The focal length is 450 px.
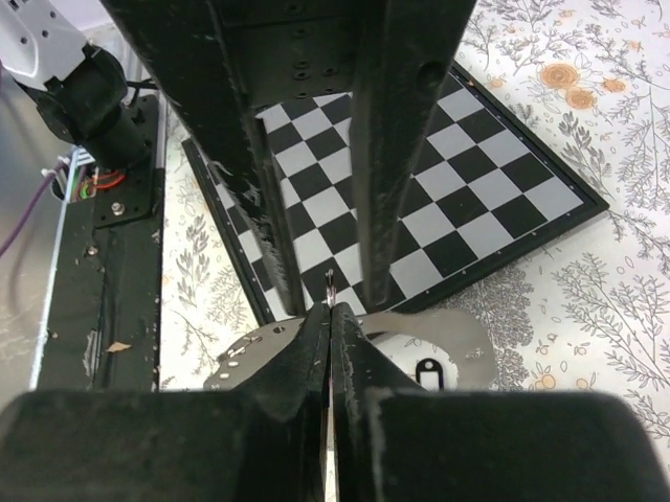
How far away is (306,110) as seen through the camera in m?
0.512

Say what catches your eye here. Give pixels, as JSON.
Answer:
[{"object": "pale translucent strap", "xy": [456, 332]}]

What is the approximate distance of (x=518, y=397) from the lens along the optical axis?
0.033m

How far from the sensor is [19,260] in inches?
19.94

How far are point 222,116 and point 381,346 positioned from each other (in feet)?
1.003

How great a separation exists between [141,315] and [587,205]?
42.6 cm

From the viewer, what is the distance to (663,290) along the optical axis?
367 millimetres

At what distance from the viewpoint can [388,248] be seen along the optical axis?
146 millimetres

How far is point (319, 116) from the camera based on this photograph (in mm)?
503

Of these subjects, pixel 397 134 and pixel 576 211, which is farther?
pixel 576 211

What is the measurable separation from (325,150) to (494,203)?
0.591 ft

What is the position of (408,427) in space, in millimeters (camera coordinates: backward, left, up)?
(-32, -5, -12)

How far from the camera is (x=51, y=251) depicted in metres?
0.504

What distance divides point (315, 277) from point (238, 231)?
9.8 centimetres

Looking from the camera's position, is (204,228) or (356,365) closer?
(356,365)

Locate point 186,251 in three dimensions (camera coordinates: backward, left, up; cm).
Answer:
(-47.2, 15.5, -0.1)

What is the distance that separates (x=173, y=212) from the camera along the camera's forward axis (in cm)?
50.1

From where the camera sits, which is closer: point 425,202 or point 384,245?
point 384,245
